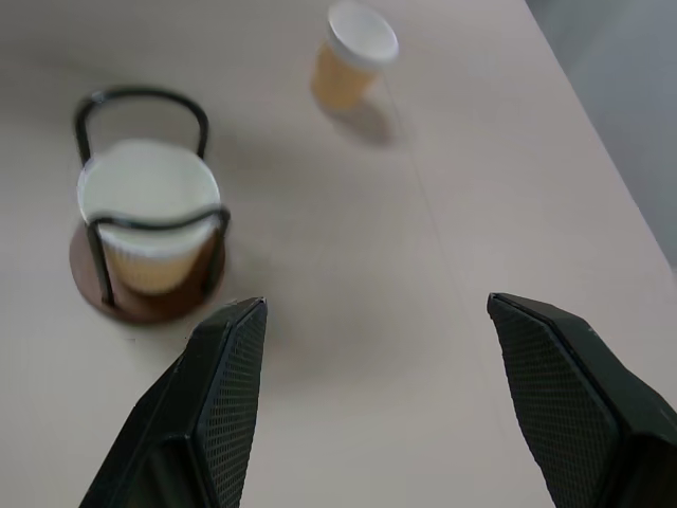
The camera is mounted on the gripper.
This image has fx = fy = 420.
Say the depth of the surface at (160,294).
278 millimetres
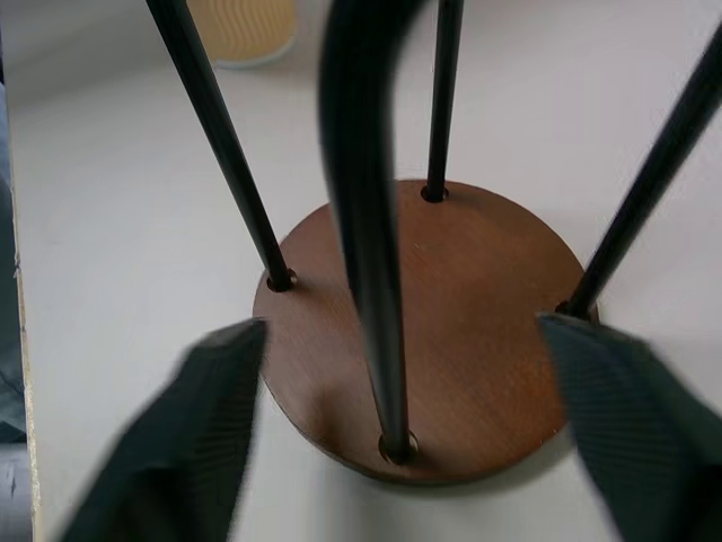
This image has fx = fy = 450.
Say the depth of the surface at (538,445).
111 millimetres
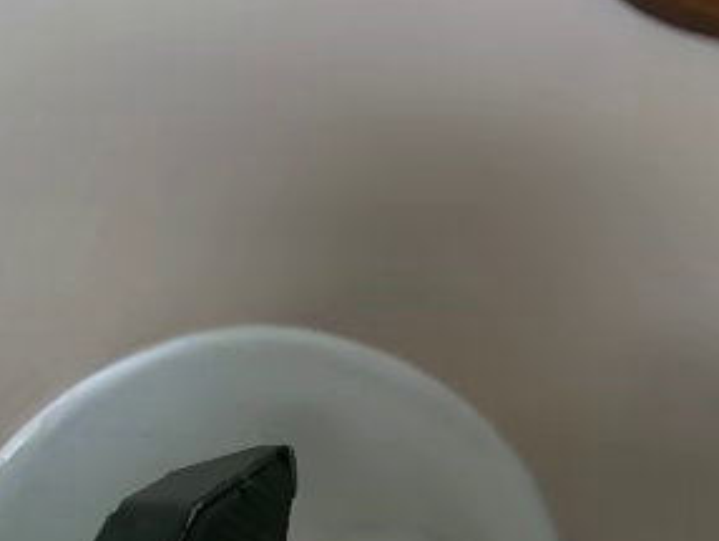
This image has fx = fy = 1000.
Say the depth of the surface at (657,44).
211 millimetres
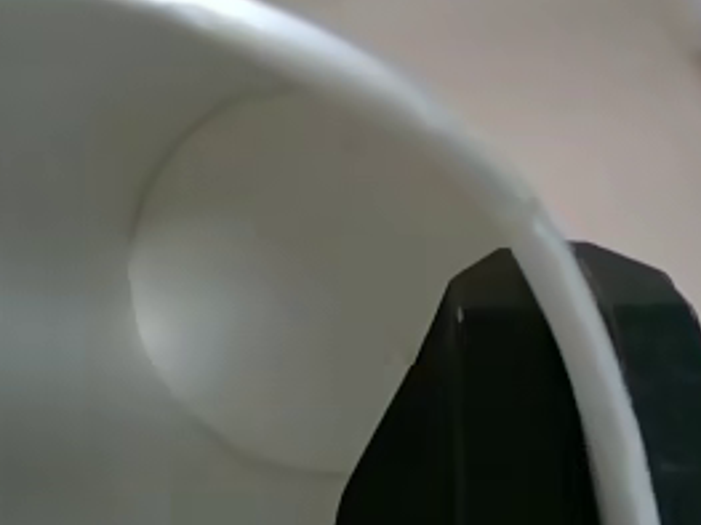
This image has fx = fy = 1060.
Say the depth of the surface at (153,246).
132 millimetres
